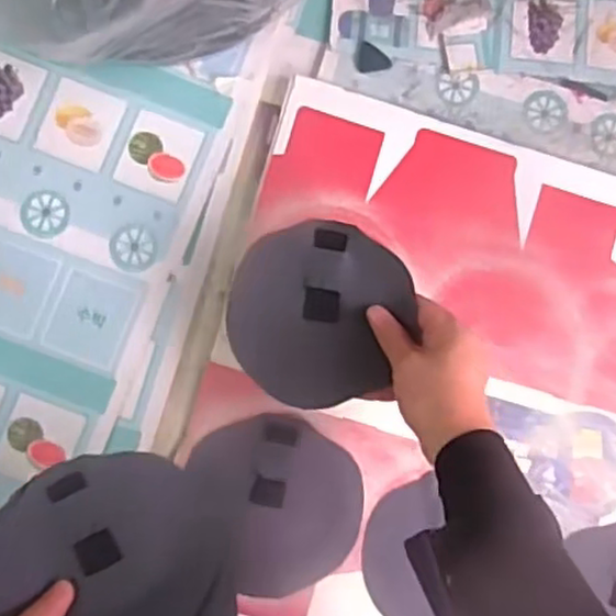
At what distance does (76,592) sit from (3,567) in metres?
0.050

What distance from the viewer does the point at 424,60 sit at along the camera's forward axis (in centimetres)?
69.7

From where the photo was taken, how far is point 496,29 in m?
0.707

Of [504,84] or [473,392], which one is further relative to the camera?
[504,84]

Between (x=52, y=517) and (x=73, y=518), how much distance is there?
0.045 ft

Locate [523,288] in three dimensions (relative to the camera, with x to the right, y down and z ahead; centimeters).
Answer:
(19.2, -1.7, 67.3)

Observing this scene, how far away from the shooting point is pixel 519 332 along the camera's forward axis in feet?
2.198

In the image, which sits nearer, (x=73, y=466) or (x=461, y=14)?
(x=73, y=466)

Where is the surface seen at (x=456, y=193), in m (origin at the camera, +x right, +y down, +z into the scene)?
(0.131, -0.099, 0.672)

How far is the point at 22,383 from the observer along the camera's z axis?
65.2 centimetres

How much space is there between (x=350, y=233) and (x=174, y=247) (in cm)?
16.7

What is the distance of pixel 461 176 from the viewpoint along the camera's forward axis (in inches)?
26.58

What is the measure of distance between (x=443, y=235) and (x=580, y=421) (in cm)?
20.4

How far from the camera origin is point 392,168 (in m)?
0.673

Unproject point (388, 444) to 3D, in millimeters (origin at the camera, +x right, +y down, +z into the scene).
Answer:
(70, 118, 658)

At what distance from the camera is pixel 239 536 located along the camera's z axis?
25.18 inches

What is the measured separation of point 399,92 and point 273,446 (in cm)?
33.1

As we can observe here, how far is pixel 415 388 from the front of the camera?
53.2 centimetres

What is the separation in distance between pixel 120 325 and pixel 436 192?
0.294 m

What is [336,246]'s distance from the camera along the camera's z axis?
593 mm
